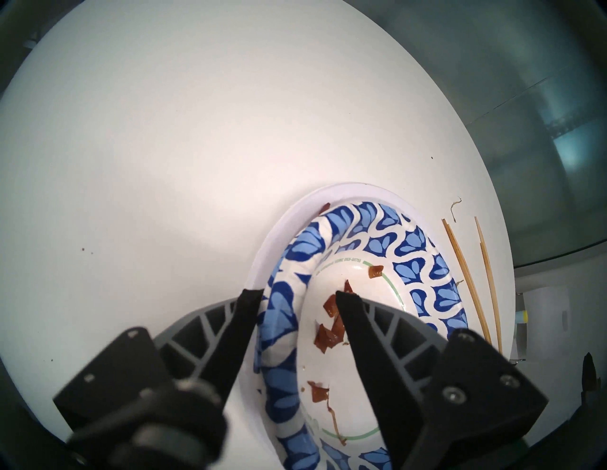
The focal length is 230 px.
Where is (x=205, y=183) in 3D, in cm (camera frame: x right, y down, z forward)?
(-7.1, -3.7, 16.6)

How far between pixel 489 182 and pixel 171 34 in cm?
68.2

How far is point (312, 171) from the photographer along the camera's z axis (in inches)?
8.79

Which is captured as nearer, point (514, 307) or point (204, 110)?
point (204, 110)

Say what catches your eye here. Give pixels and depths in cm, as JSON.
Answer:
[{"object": "blue-patterned plate", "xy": [411, 243], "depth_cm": 17.8}]

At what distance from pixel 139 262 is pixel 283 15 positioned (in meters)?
0.39

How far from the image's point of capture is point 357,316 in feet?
0.31

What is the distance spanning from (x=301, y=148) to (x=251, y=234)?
0.349 ft

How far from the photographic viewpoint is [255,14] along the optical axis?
26.6 centimetres

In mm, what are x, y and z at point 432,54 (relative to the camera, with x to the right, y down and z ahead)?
(397, -546, 596)

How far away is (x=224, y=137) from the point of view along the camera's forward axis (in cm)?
18.6

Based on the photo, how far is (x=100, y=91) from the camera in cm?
14.3

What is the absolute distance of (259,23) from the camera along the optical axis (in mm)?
261

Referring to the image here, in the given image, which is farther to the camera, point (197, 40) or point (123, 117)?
point (197, 40)

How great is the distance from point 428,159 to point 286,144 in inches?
10.31

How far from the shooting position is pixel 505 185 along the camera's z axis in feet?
2.96

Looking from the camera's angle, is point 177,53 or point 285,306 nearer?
point 285,306

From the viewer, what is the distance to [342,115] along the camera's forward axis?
10.85 inches
